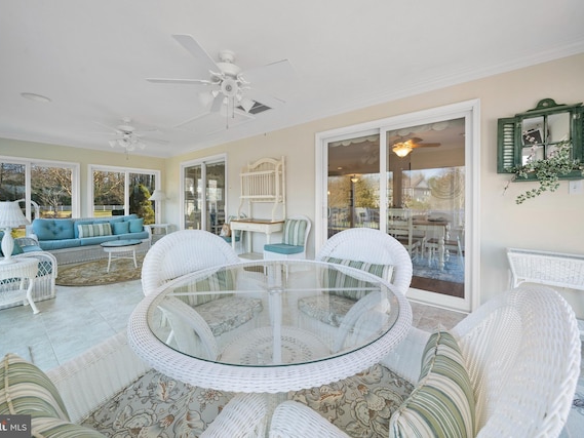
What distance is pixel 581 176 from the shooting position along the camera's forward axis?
210 cm

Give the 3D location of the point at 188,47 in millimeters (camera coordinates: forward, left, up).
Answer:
(1811, 740, 1223)

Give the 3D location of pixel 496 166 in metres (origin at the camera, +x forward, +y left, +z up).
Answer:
(2.46, -1.94, 0.50)

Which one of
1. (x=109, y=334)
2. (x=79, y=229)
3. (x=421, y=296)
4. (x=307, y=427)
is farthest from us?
(x=79, y=229)

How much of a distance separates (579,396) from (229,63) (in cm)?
344

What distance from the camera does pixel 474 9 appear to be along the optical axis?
182cm

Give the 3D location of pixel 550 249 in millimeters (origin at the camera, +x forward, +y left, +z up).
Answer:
(2262, -2254, -268)

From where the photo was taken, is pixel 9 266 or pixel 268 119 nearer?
pixel 9 266

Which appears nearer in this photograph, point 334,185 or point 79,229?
point 334,185

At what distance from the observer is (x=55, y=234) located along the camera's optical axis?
4.83m

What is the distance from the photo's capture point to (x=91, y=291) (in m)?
3.23

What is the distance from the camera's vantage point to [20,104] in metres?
3.43

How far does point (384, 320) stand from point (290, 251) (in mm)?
2521

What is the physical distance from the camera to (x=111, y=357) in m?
1.03

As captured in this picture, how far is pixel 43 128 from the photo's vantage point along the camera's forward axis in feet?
15.0

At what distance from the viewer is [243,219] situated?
4.80 metres

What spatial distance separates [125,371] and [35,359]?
142cm

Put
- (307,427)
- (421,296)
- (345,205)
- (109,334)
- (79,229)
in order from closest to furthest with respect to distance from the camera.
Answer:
1. (307,427)
2. (109,334)
3. (421,296)
4. (345,205)
5. (79,229)

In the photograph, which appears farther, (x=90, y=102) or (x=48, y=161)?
(x=48, y=161)

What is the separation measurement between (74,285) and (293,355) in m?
3.81

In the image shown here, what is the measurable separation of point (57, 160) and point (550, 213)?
7938mm

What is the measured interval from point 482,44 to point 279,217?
3.21 m

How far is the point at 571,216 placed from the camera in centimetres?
219
